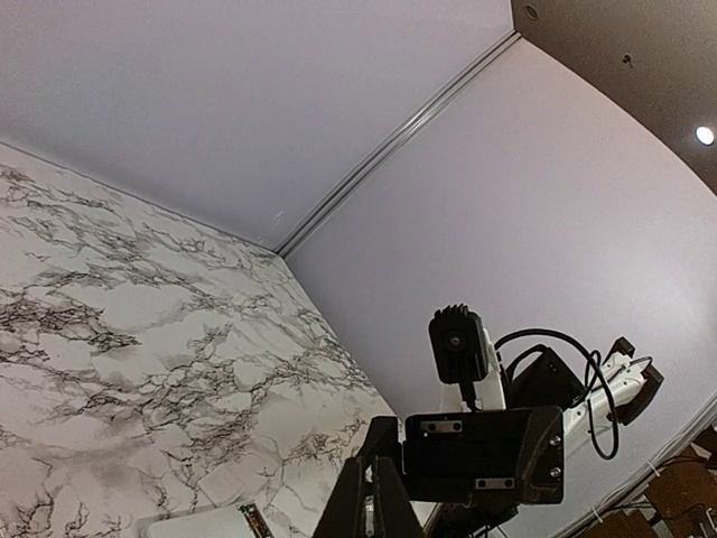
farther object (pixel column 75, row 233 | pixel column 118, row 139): Pixel column 118, row 139
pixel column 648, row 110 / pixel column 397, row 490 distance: 99 inches
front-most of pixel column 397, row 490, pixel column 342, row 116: Pixel column 397, row 490
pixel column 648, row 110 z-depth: 65 inches
